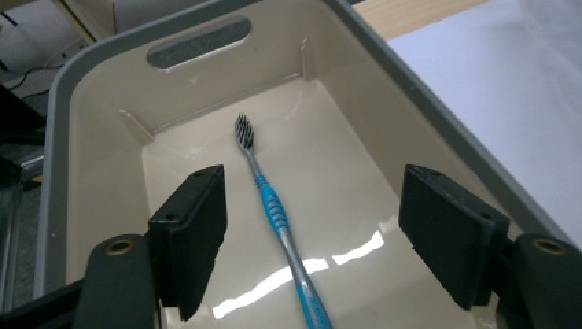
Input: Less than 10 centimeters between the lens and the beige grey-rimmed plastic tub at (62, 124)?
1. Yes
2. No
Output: 2
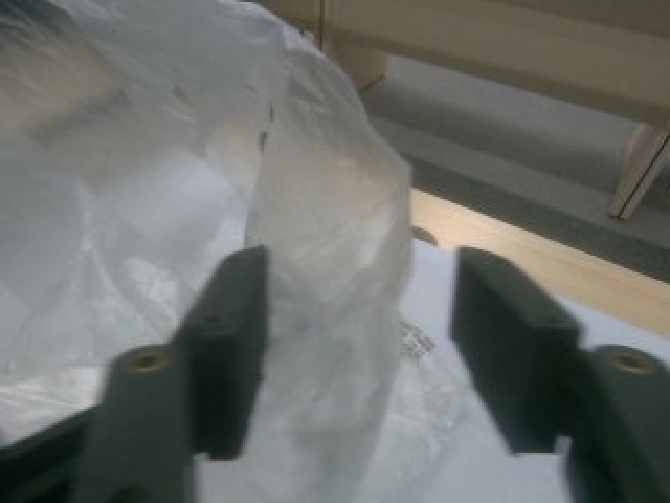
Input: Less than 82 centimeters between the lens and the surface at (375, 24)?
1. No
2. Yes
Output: 1
